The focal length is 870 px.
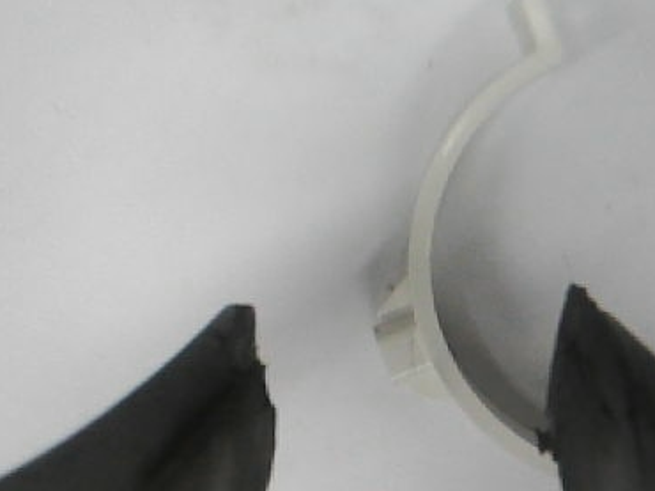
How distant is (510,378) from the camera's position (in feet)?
0.767

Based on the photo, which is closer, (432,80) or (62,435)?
(432,80)

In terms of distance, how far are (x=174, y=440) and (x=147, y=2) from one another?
0.559 ft

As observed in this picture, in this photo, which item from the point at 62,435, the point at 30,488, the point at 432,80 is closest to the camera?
the point at 30,488

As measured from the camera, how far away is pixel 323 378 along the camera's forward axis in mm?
241

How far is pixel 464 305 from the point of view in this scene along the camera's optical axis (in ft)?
0.766

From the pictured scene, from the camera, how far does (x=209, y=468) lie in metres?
0.097

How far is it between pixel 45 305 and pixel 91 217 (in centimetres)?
2.7

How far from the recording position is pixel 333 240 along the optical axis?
0.775 feet

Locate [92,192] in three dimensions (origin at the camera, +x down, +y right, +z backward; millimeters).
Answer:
(-15, -62, -241)

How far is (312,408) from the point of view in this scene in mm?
242

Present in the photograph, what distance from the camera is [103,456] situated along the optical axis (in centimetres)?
8.5

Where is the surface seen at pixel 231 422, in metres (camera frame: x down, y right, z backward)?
(0.020, -0.011, -0.104)

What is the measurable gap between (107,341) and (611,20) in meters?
0.161

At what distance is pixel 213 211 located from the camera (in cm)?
23.9

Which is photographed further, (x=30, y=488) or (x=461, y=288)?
(x=461, y=288)

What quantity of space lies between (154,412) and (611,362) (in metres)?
0.052

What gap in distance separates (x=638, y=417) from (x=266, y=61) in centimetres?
16.4

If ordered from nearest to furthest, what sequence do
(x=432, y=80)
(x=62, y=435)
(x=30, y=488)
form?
1. (x=30, y=488)
2. (x=432, y=80)
3. (x=62, y=435)

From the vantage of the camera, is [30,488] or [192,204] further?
[192,204]

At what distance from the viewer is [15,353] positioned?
249mm

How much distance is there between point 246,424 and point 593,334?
0.147 ft

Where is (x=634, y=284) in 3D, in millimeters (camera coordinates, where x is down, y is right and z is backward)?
(11, 83, -229)
